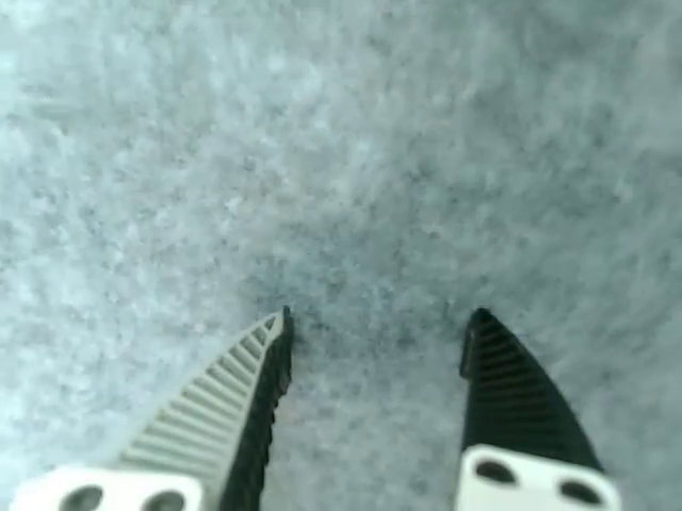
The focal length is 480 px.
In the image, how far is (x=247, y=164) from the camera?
10.1cm

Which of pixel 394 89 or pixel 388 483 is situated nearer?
pixel 394 89

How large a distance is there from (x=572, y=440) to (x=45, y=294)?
11.1cm

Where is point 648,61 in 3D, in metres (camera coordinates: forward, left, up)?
(0.098, -0.063, 0.040)

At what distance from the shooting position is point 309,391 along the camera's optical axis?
12.2 centimetres

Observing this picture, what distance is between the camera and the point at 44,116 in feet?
0.314

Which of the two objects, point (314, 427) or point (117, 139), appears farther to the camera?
point (314, 427)

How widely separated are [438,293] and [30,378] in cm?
10.0

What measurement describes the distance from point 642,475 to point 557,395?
0.074m

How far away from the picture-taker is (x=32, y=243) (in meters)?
0.105

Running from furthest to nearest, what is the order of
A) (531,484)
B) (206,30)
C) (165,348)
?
(165,348) → (206,30) → (531,484)

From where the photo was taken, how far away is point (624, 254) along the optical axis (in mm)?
112

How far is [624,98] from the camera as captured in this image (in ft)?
0.330

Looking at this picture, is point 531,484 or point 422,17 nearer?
point 531,484

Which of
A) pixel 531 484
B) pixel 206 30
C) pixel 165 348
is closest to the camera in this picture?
pixel 531 484

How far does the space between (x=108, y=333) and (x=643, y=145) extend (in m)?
0.127

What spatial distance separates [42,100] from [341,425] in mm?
100

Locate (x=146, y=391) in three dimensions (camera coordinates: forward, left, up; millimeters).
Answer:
(120, 48, -33)

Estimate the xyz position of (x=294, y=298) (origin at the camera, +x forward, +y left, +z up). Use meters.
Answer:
(0.113, 0.011, -0.010)

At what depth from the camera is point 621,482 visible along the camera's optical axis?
0.451 ft

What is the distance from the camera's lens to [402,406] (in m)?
0.125

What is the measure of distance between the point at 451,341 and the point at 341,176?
49mm

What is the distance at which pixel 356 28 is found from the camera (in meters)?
0.093
